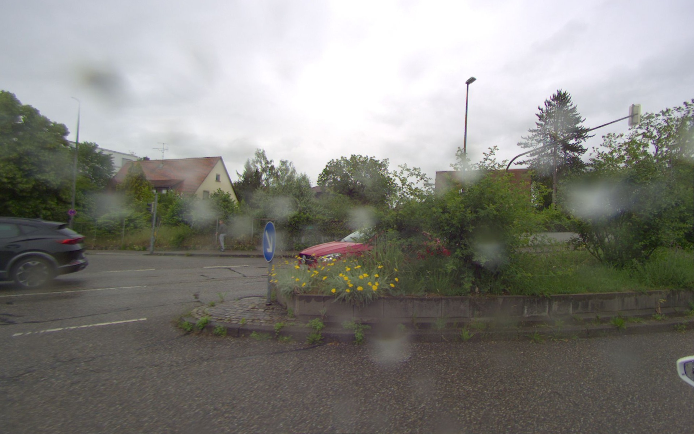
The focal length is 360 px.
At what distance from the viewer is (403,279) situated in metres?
5.30

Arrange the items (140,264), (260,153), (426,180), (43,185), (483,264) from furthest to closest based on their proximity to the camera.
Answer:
(260,153), (43,185), (140,264), (426,180), (483,264)

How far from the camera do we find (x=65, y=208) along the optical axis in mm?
28594

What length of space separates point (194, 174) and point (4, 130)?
2070 cm

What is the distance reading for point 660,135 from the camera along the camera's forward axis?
4581 cm

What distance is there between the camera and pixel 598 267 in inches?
251

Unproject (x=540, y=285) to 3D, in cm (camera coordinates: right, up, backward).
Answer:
(293, -97, -546)

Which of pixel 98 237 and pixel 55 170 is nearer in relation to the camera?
pixel 98 237

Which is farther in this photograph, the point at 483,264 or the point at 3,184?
the point at 3,184

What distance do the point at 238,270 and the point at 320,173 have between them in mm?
55389

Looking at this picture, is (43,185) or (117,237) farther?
(43,185)

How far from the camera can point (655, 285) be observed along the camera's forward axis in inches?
225

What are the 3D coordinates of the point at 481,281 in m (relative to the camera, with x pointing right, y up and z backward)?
(1.96, -0.88, -5.31)

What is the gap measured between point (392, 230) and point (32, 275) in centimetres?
789

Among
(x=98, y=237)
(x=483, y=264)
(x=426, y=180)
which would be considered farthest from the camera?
(x=98, y=237)

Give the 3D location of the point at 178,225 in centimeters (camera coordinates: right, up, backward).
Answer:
(-1167, -40, -2425)

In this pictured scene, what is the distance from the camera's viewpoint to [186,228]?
869 inches

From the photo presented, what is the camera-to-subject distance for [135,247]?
2261 cm

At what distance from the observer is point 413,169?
6.43 meters

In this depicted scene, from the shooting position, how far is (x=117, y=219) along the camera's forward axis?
81.0 feet

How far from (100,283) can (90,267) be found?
42 centimetres

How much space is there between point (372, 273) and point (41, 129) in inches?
1393

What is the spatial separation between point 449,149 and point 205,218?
63.0 ft
